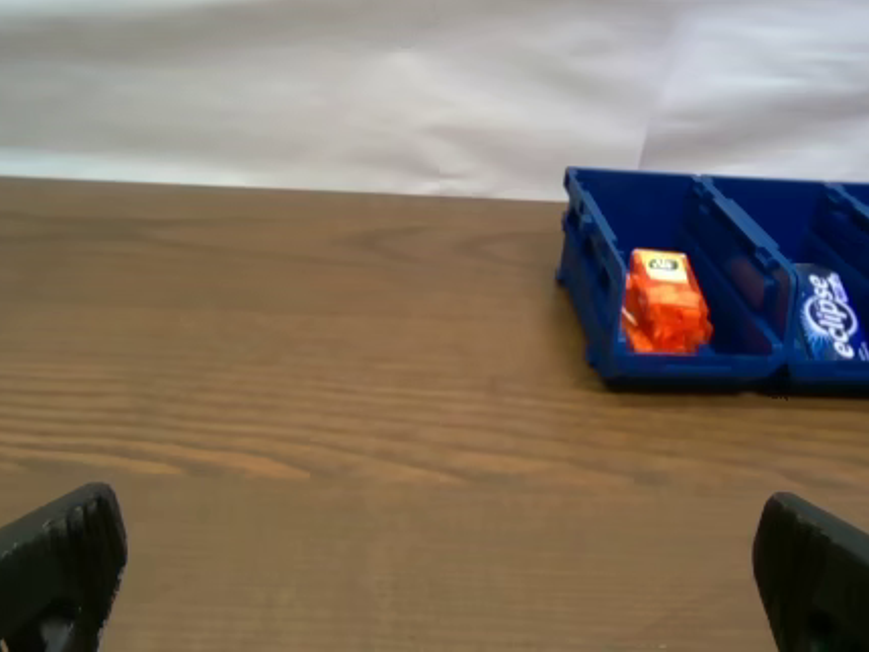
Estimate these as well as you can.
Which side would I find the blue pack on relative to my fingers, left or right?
I'd say right.
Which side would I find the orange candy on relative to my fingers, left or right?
I'd say right.
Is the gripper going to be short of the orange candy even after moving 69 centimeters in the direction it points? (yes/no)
no
